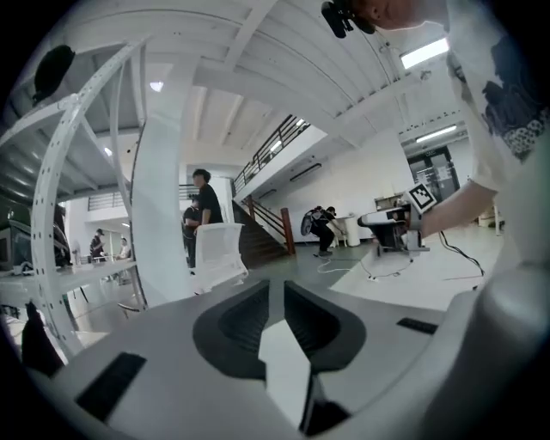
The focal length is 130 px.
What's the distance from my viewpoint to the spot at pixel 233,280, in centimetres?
103 centimetres
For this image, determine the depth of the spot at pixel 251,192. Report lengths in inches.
192 inches
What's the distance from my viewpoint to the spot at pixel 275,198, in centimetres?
539 centimetres
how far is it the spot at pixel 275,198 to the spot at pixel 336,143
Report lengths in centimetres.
315 centimetres
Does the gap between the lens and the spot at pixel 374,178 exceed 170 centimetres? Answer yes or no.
Yes
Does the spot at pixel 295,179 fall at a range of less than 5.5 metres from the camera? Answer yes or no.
Yes
